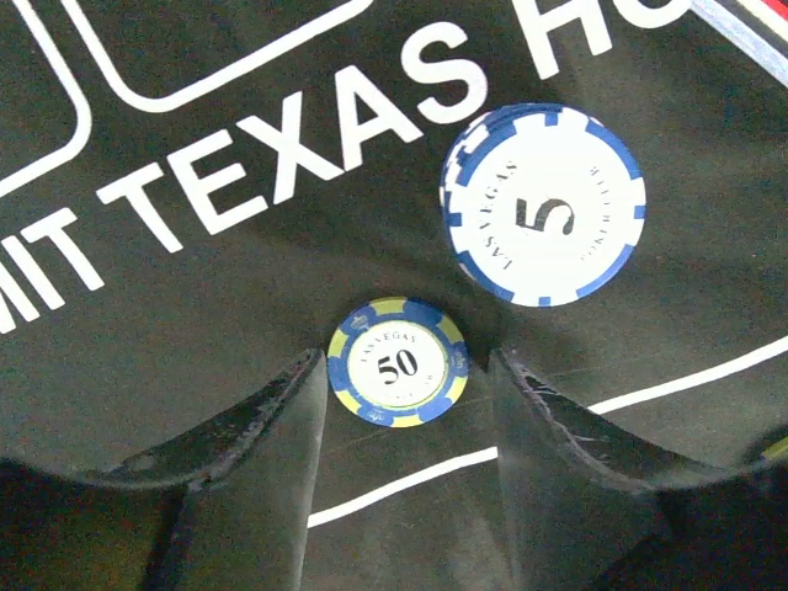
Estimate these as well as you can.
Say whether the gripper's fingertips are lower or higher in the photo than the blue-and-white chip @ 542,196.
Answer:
lower
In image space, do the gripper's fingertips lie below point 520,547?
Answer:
no
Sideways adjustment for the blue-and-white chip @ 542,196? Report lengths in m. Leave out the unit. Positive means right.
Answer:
0.028
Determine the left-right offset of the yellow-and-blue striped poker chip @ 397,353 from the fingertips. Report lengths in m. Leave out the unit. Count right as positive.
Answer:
-0.003
